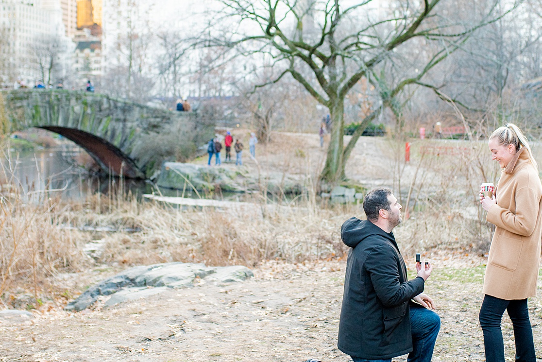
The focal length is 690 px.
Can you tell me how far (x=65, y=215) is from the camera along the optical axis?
15054 mm

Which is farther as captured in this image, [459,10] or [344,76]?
[459,10]

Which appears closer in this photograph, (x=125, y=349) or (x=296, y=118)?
(x=125, y=349)

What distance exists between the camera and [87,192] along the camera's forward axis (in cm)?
2345

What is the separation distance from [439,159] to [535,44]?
31116 millimetres

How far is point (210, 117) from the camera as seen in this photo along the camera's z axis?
3273cm

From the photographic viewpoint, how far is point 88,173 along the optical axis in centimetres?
3454

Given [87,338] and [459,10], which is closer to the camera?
[87,338]

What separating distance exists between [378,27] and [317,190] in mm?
15045

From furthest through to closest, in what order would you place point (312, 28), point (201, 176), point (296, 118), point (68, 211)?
point (312, 28) > point (296, 118) > point (201, 176) > point (68, 211)

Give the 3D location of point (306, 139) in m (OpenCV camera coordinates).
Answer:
(1.50, -1.73, 28.87)

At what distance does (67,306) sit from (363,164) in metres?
18.9

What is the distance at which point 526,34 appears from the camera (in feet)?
149

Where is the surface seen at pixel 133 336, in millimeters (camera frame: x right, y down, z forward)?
(-1250, 1417, 6453)

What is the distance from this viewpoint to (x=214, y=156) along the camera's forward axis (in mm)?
28923

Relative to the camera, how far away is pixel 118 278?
31.5 ft

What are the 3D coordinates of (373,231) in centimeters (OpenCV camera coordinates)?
(57, 28, 380)

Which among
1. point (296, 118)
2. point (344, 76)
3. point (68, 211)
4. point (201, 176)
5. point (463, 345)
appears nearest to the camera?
point (463, 345)

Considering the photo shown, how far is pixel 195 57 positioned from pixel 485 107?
4885 centimetres

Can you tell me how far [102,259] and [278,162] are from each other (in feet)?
46.9

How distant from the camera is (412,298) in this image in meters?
3.74

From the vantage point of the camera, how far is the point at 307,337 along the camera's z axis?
20.7 feet

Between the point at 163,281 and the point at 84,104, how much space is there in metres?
20.5
